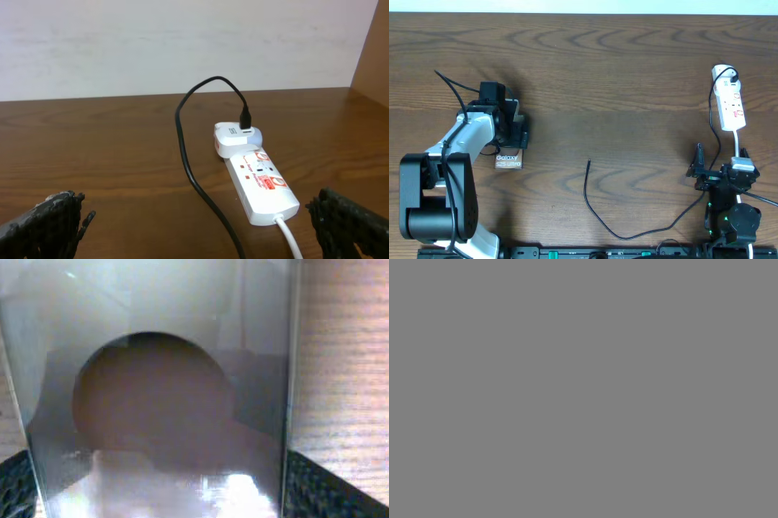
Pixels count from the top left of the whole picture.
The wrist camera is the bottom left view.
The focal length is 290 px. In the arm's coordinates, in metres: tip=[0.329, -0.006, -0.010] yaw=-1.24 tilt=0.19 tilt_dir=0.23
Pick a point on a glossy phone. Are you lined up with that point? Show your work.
Glossy phone: at (152, 358)
Spot straight below the gripper: (159, 466)
Offset right in the image ≈ -0.002 m
Offset up in the image ≈ 0.038 m
Image right, in the arm's axes = (cos(yaw), sin(yaw)) = (cos(-1.24), sin(-1.24)) = (0.325, -0.946)
Image up, in the arm's axes = (-sin(yaw), cos(yaw)) = (0.946, 0.325)
Move = offset right × image right + offset up × image up = -0.002 × (0.325, -0.946) + 0.038 × (0.946, 0.325) = (0.035, 0.014) m
Goal = tip + move = (0.329, -0.006) + (0.035, 0.014) = (0.364, 0.008) m
Length of the move = √(0.035² + 0.014²) = 0.038 m
Lined up (within 0.02 m)? 0.038 ≥ 0.02, so no
